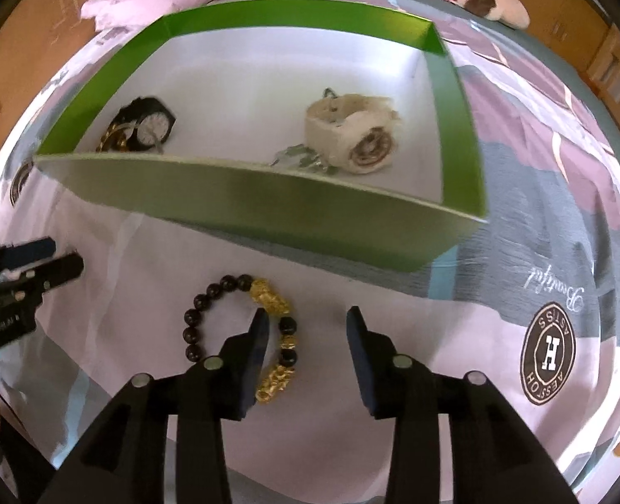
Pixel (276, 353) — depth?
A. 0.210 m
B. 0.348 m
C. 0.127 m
C
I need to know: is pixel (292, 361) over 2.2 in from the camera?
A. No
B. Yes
B
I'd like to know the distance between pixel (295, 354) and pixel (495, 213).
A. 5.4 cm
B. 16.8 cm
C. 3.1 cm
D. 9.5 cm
B
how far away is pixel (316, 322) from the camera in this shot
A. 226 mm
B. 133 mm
B
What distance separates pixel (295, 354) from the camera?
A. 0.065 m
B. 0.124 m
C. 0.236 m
B
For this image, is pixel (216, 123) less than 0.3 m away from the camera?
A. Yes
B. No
A
